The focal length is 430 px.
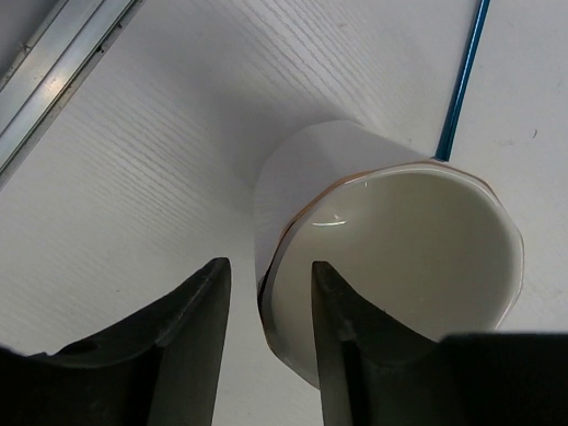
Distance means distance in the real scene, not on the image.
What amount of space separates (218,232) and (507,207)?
0.17 meters

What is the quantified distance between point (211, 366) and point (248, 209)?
0.12m

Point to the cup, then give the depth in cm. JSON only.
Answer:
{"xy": [412, 235], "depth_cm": 18.2}

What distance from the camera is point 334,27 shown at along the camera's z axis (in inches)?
8.11

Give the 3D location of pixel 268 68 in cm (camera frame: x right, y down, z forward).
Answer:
(-0.7, -7.0, 20.9)

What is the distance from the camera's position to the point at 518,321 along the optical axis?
28.6 cm

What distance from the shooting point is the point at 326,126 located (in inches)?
8.58

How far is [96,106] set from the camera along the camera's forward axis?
20.7cm

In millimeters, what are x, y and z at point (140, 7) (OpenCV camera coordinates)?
(-65, -93, 193)

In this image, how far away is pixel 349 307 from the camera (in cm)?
9.8

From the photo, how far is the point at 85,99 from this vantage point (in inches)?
8.08

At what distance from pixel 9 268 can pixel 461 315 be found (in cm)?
22.8

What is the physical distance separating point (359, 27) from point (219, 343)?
0.526 feet

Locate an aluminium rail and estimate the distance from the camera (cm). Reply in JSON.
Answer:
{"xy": [39, 70], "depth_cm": 20.2}

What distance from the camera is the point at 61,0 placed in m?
0.19

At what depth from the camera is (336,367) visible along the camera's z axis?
0.08 meters

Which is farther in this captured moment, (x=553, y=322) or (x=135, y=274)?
(x=553, y=322)

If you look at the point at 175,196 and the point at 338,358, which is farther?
the point at 175,196

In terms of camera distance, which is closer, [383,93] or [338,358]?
[338,358]
